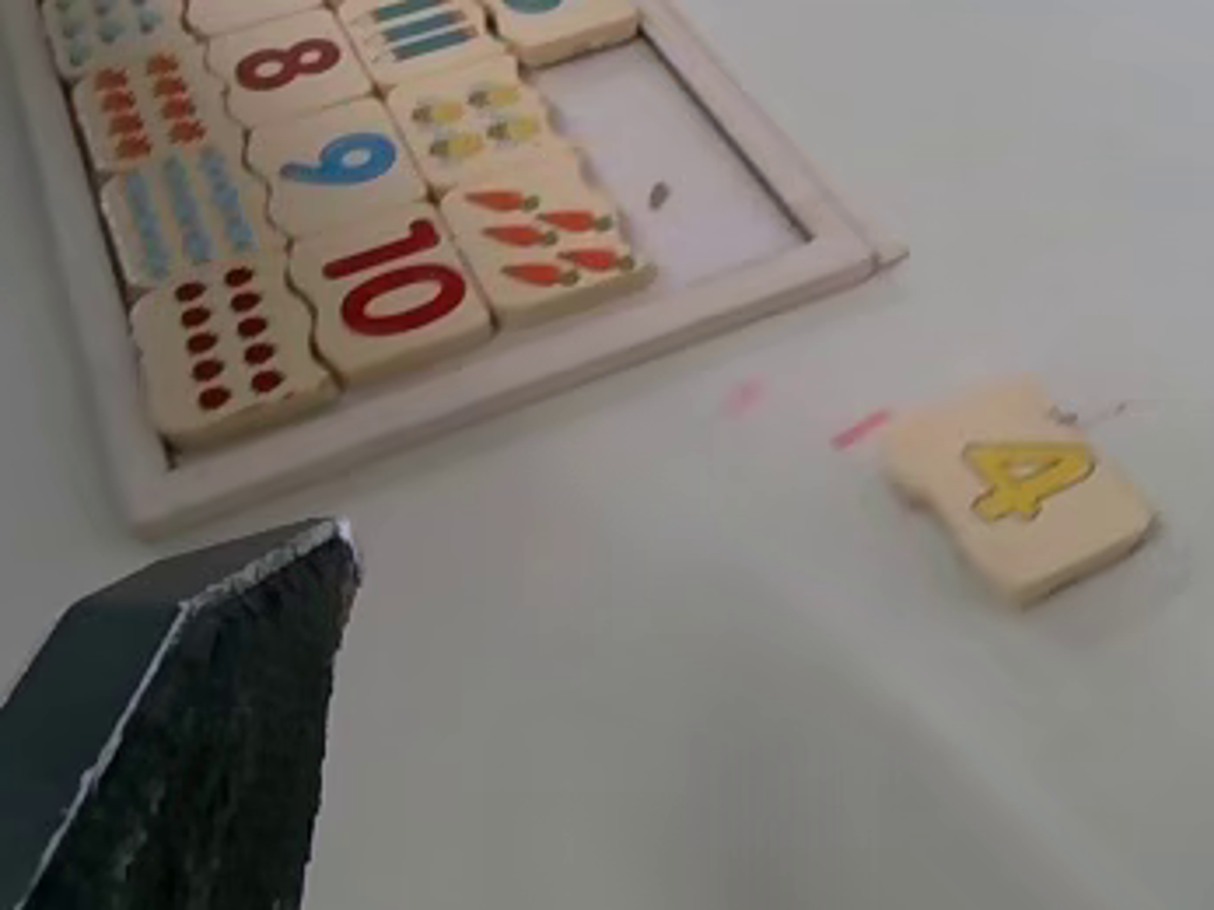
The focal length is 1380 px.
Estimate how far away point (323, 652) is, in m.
0.095
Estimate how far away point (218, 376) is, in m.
0.224
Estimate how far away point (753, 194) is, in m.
0.255
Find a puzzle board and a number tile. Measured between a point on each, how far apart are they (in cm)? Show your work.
Puzzle board: at (215, 29), depth ≈ 29.1 cm
Number tile: at (1030, 502), depth ≈ 20.5 cm
Gap in the image plane ≈ 18.1 cm
Depth gap = 29.1 - 20.5 = 8.6 cm
Distance = sqrt(gap in the image plane^2 + depth gap^2) = sqrt(18.1^2 + 8.6^2) = 20.0 cm
